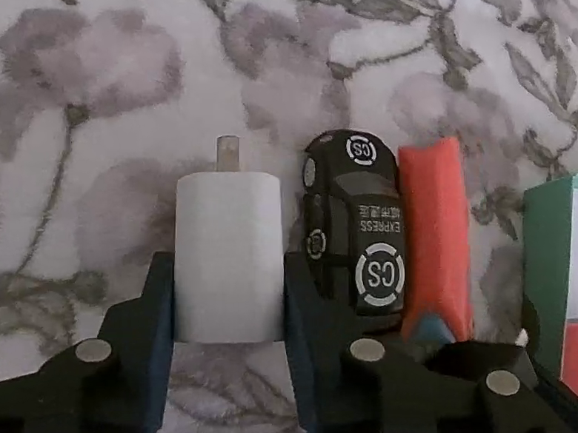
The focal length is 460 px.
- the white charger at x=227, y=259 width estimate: 2.6 cm.
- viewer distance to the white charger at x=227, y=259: 10.4 cm.
